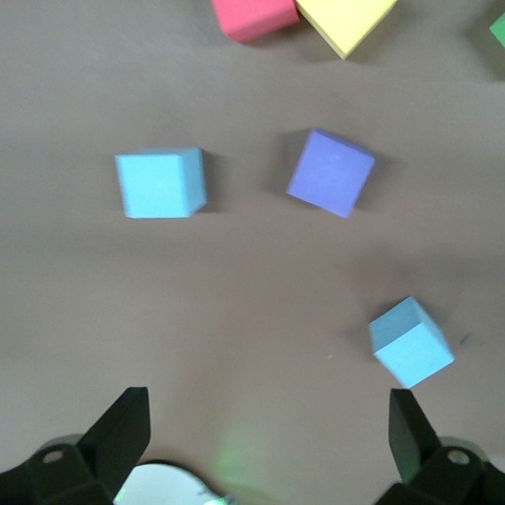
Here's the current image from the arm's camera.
[request] Between the yellow block at <344, 21> and the purple block at <335, 167>, which sits closer to the robot's fingertips?
[reply] The purple block.
[request] Horizontal direction for moving the yellow block at <344, 21> to the red block at <245, 20>? (left/right)
[reply] Left.
[request] Which horizontal direction does the blue block at <411, 347> take toward the red block at <245, 20> in this image, right or left?
[reply] Left.
[request] From the blue block at <411, 347>, which vertical direction in the image leads to the red block at <245, 20>? Say up or down.
[reply] Up.
